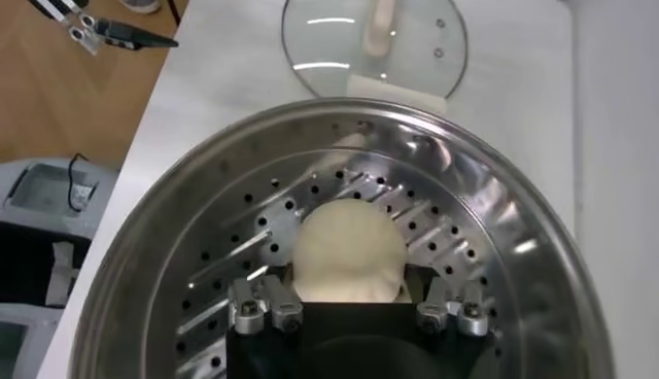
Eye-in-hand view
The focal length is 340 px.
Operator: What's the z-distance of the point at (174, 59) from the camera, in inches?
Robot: About 18.4 in from the camera.
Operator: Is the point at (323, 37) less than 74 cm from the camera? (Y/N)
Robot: Y
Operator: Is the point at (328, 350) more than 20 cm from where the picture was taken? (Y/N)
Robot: N
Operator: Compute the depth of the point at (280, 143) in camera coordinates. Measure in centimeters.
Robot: It's 25.2 cm away.
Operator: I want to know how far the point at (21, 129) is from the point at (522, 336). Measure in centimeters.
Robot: 155.2 cm
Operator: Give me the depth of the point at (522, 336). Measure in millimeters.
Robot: Approximately 245 mm.
